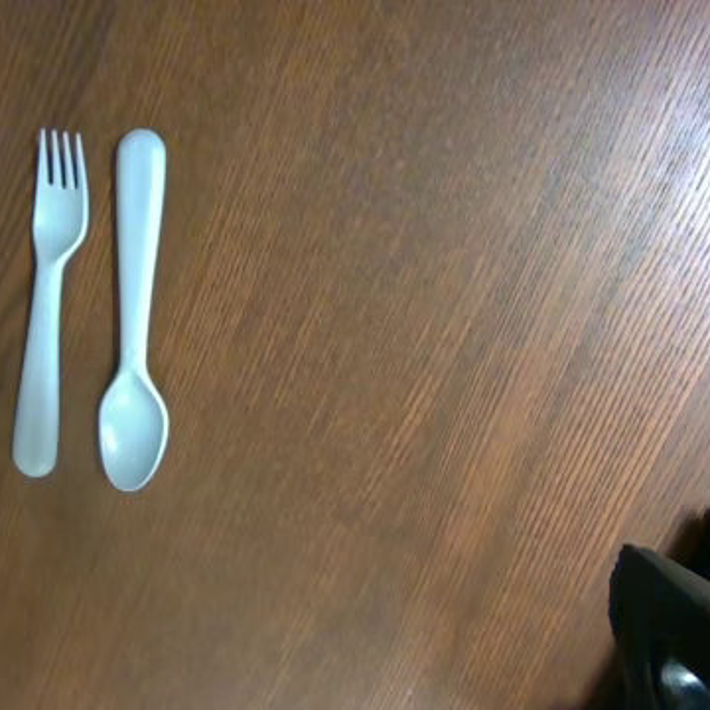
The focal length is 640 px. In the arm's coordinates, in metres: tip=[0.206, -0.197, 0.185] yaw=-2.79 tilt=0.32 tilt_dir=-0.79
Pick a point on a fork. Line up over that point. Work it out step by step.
Fork: pixel (60, 225)
Spot straight below the gripper: (331, 369)
Gap right in the image ≈ -0.124 m
Gap up in the image ≈ 0.063 m
Image right, in the arm's axes = (cos(yaw), sin(yaw)) = (cos(-2.79), sin(-2.79)) = (-0.939, -0.344)
Image up, in the arm's axes = (-sin(yaw), cos(yaw)) = (0.344, -0.939)
Move = gap right * image right + gap up * image up = -0.124 * (-0.939, -0.344) + 0.063 * (0.344, -0.939) = (0.138, -0.017) m
Target = tip + move = (0.206, -0.197) + (0.138, -0.017) = (0.344, -0.214) m
Distance to move = sqrt(0.138^2 + (-0.017)^2) = 0.139 m
Lined up before the move (within 0.02 m)? 0.139 >= 0.02, so no
